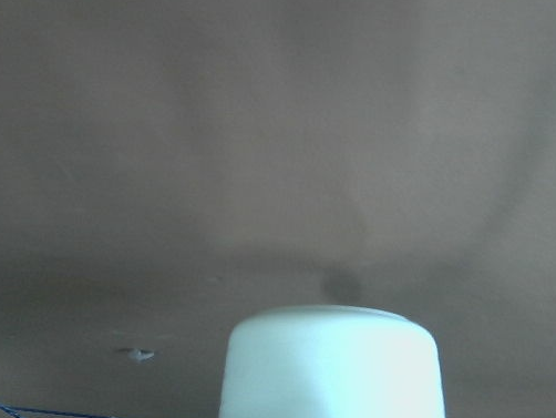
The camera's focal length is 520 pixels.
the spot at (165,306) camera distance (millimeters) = 216
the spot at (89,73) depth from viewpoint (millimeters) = 118
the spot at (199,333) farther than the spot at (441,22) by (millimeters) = 138
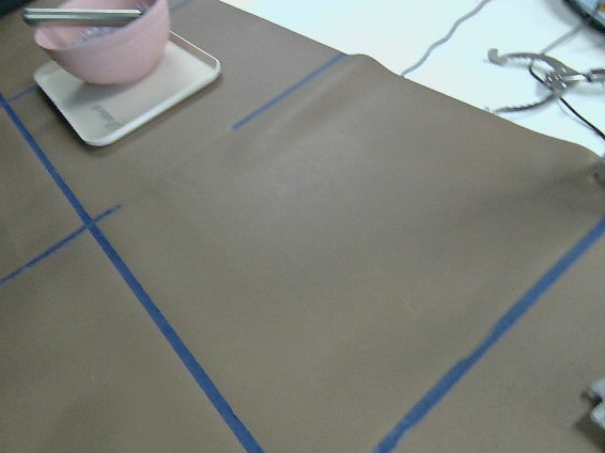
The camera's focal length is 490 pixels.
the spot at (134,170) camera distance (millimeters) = 610
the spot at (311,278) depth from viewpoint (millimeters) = 448
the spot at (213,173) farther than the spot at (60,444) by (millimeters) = 179
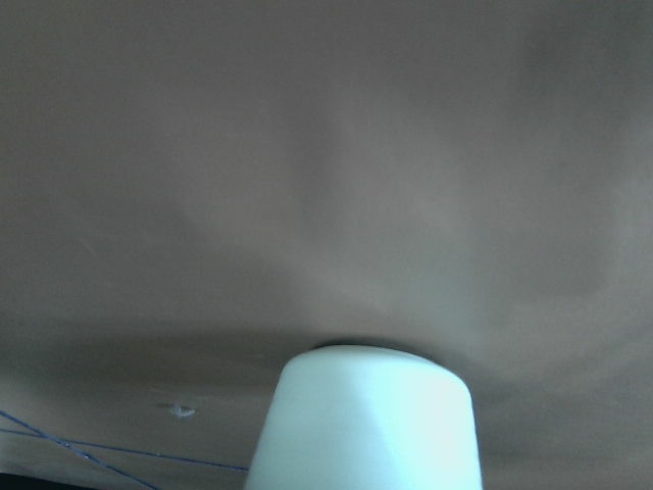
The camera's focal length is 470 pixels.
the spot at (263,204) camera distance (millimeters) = 92
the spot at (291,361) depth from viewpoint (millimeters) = 134
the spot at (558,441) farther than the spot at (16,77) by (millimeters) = 111
